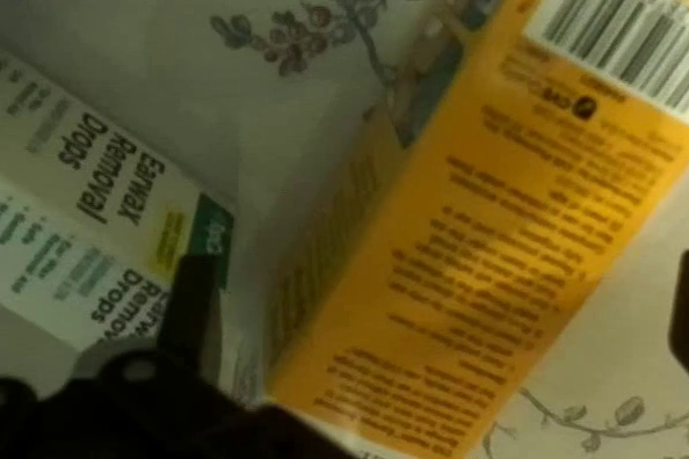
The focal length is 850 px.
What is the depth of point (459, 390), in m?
0.18
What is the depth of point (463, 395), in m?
0.18
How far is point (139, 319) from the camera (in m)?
0.17
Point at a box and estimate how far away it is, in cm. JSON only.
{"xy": [582, 65], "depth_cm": 15.2}
